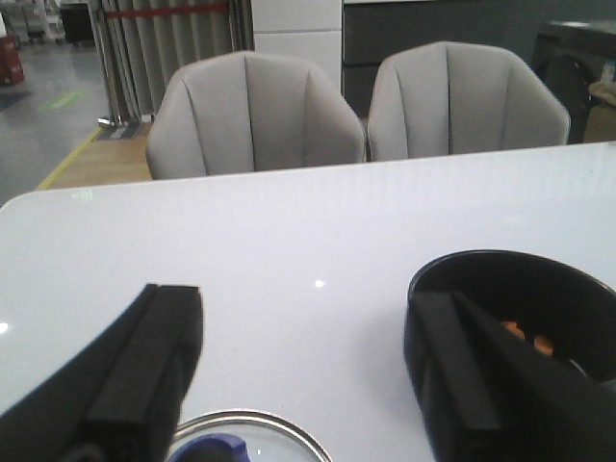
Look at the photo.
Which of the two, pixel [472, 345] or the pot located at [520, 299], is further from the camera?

the pot located at [520, 299]

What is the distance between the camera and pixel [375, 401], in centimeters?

40.1 centimeters

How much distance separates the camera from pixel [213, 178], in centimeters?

85.8 centimeters

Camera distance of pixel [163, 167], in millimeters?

1008 millimeters

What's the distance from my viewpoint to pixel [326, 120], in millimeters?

1089 millimeters

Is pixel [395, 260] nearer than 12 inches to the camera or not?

nope

